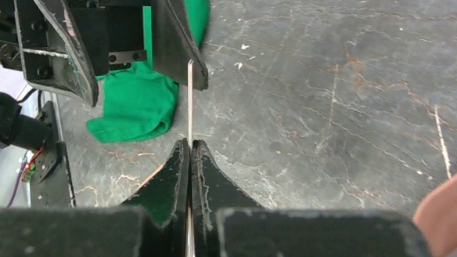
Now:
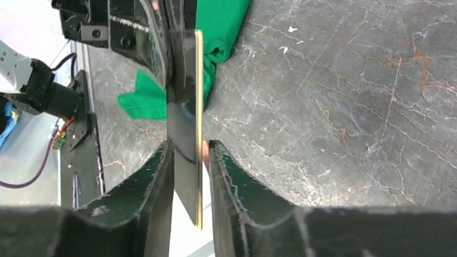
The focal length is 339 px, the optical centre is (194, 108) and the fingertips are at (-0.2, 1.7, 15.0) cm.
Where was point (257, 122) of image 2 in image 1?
[219, 133]
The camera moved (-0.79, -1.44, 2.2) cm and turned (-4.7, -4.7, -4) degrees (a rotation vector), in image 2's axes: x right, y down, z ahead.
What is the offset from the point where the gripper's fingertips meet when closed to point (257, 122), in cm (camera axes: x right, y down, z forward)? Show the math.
Same point in image 1: (219, 133)
Lens distortion: small
Corrected for the turn = (219, 133) rotated by (4.7, 4.7, 4) degrees = (246, 108)
Shift in y = 108 - 122 = -14 px
Pixels from centre = 108 - 108 = 0 px
Depth = (focal length * move down - pixels from centre * move ahead) / shift = (339 * (-1.44) - 0 * 2.2) / (-14) = (-488.16 - 0) / (-14) = -488.16 / (-14) = 34.9 cm
Right of the camera = (x - centre x) * depth / focal length = (257 - 194) * 34.9 / 339 = 6.5 cm
Down from the camera = (y - centre y) * depth / focal length = (122 - 108) * 34.9 / 339 = 1.4 cm
From the fingertips = (right, down, depth) - fingertips = (6.5, 1.4, 34.9) - (-0.2, 1.7, 15.0) = (6.7, -0.3, 19.9) cm
Is that point where the fingertips would close? no
